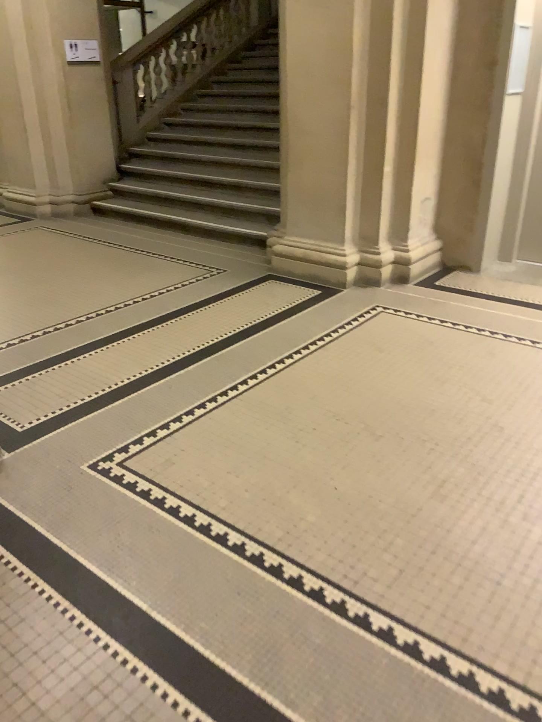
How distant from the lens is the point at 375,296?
4.30m

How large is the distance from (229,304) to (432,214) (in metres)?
1.73

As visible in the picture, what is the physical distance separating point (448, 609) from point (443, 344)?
2006 millimetres

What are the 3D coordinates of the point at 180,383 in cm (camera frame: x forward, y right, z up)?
(313, -46, -16)

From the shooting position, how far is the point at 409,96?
4176 mm

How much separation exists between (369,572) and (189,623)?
23.1 inches

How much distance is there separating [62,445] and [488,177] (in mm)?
3647

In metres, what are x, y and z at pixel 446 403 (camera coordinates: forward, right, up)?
(2.91, 0.85, -0.24)

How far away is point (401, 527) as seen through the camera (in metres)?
2.11

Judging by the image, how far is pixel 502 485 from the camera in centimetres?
233

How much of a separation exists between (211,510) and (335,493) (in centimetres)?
48

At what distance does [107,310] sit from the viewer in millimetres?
4137

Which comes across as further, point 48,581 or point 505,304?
point 505,304

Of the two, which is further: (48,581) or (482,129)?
(482,129)

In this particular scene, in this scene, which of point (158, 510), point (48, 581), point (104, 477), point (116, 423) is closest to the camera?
point (48, 581)

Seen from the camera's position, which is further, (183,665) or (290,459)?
(290,459)

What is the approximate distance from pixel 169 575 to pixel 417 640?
782 millimetres

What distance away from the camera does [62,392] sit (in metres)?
3.06

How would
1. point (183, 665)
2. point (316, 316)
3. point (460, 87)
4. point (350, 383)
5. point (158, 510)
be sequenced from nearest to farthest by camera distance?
point (183, 665), point (158, 510), point (350, 383), point (316, 316), point (460, 87)

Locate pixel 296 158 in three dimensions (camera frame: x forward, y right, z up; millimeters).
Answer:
(4504, 199, 1464)

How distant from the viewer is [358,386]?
307 centimetres

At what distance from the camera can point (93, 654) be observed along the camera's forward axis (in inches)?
65.5

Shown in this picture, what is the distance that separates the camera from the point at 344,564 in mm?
1958
